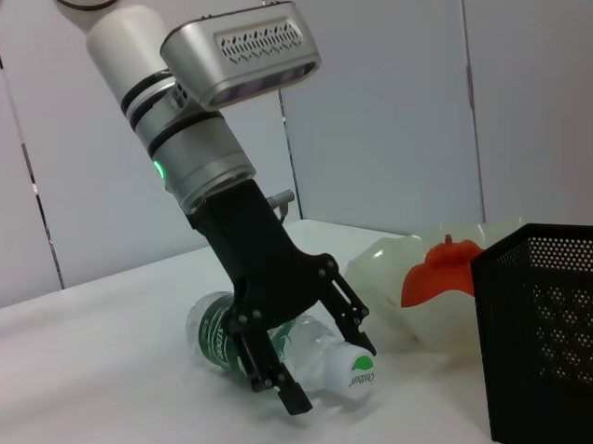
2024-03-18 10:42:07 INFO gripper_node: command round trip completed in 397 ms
### What distance separates the bottle cap at (359, 372) from the camera?
Around 36.6 centimeters.

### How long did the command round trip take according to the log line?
The log line says the command round trip took 397 ms.

### what depth is the spot at pixel (165, 319) at
Around 62.5 centimeters.

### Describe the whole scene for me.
A grey and black robot arm reaches down to a clear plastic bottle lying on a white table. To the right are a pale, rounded container with something red at its edge and a black basket with holes in its side. Plain pale panels stand behind the table.

### In the actual world, the spot at pixel (58, 162) is how far from the spot at pixel (15, 428)?
Around 47.7 centimeters.

### Estimate the true distance between the spot at pixel (370, 325) and the bottle cap at (359, 372).
Around 14.9 centimeters.

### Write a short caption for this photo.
Robot arm gripping a plastic bottle

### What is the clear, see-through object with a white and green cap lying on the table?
It is a plastic bottle lying on its side.

